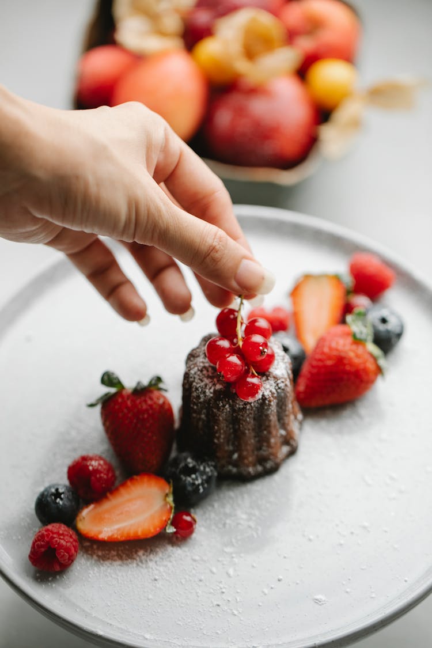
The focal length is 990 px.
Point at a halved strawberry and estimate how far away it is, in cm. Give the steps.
Location: (129, 511)
Edge pixels: (79, 530), (170, 493)
Size in pixels = sqrt((170 - 79)^2 + (530 - 493)^2) = 98 px
Actual size: about 3.6 cm
Distance from the camera = focal length * actual size / size in pixels = 990 * 3.6 / 98 = 36.4 cm
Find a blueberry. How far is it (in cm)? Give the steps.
Location: (190, 478)
Edge pixels: (178, 454), (201, 499)
Size in pixels = sqrt((201 - 178)^2 + (499 - 454)^2) = 51 px
Actual size: about 1.9 cm
Distance from the camera = focal length * actual size / size in pixels = 990 * 1.9 / 51 = 36.9 cm
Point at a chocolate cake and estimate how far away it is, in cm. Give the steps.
Location: (239, 418)
Edge pixels: (183, 389), (296, 446)
Size in pixels = sqrt((296 - 183)^2 + (446 - 389)^2) = 127 px
Actual size: about 4.9 cm
Distance from the camera = focal length * actual size / size in pixels = 990 * 4.9 / 127 = 38.2 cm
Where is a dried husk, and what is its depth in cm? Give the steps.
Location: (357, 109)
Edge pixels: (319, 144), (420, 79)
Size in pixels = sqrt((420 - 319)^2 + (144 - 79)^2) = 120 px
Actual size: about 6.0 cm
Distance from the camera = focal length * actual size / size in pixels = 990 * 6.0 / 120 = 49.5 cm
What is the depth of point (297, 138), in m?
0.486
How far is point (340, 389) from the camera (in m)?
0.398
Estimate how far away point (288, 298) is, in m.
0.441
